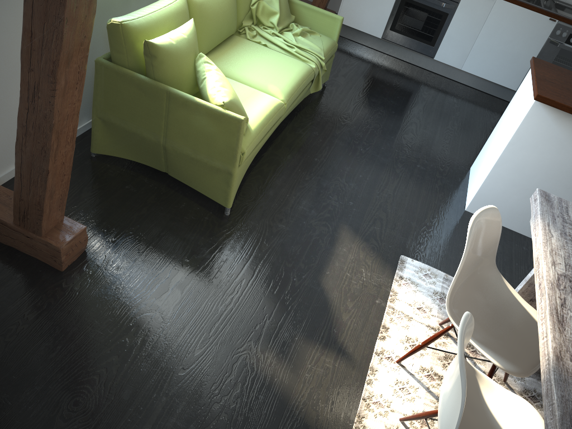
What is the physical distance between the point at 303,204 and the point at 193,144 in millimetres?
793

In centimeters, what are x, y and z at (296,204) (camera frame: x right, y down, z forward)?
(6, -6, 302)

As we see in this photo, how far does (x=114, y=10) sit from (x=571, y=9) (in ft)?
15.1

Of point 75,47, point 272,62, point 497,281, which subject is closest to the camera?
point 75,47

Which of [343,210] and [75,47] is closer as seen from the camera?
[75,47]

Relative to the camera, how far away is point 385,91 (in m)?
4.59

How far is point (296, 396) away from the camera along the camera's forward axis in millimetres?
2058

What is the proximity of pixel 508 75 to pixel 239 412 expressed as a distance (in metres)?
4.46

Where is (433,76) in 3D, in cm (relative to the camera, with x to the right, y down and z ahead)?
(155, -144, 519)

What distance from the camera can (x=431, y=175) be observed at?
145 inches

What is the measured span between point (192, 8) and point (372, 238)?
68.4 inches

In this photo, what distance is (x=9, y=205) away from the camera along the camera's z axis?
2245 millimetres

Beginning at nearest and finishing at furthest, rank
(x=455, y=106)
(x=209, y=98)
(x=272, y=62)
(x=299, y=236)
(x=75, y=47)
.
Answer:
1. (x=75, y=47)
2. (x=209, y=98)
3. (x=299, y=236)
4. (x=272, y=62)
5. (x=455, y=106)

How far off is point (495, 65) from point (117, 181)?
13.1ft

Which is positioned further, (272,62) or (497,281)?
(272,62)

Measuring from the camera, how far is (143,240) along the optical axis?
2.49 meters

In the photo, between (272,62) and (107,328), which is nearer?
(107,328)

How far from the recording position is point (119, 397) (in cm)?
187

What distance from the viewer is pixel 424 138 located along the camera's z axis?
4082mm

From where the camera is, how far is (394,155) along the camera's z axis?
3754 millimetres

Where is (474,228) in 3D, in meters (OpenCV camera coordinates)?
(0.73, 0.06, 1.92)

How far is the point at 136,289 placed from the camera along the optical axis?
2260mm

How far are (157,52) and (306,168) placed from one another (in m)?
1.28
